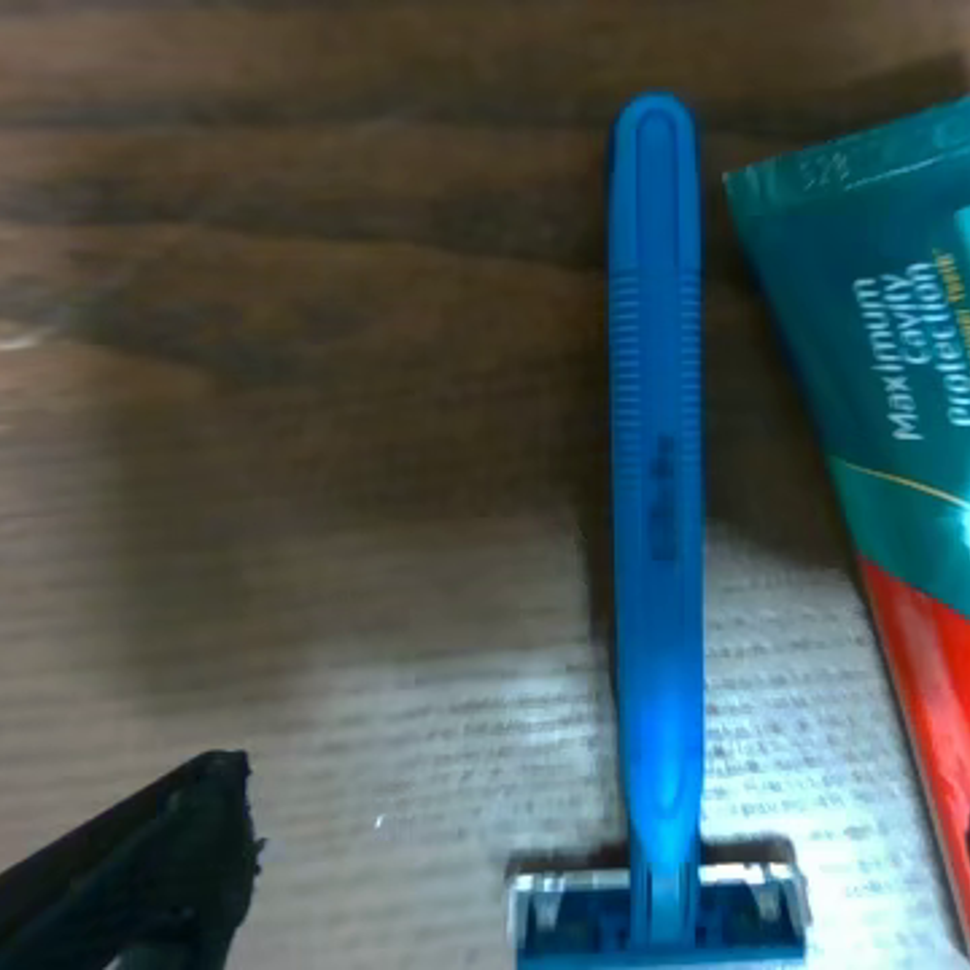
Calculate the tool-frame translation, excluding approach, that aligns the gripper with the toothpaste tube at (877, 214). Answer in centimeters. right by 3.4 cm, up by 5.6 cm
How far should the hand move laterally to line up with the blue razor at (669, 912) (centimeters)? right by 1.1 cm
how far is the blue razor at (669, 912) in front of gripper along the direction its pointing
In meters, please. 0.010 m
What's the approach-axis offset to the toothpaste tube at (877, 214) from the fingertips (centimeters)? 3.5 cm
